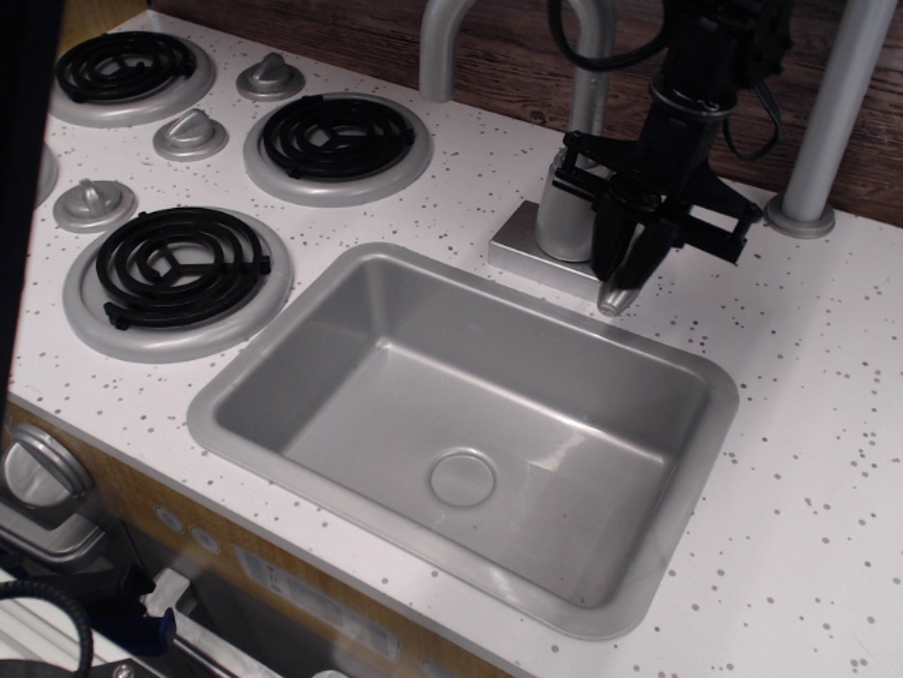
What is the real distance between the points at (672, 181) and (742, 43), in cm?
7.0
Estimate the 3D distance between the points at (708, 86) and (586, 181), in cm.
8.4
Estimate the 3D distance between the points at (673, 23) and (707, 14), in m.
0.018
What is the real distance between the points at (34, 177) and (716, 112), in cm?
30.7
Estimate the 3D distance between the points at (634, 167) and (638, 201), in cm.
2.4
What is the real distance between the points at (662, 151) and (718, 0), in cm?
6.8
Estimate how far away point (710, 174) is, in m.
0.424
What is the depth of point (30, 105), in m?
0.134
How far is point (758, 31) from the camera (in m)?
0.345
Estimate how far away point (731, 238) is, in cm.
41.9
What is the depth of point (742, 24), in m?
0.361
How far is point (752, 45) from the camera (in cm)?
35.1
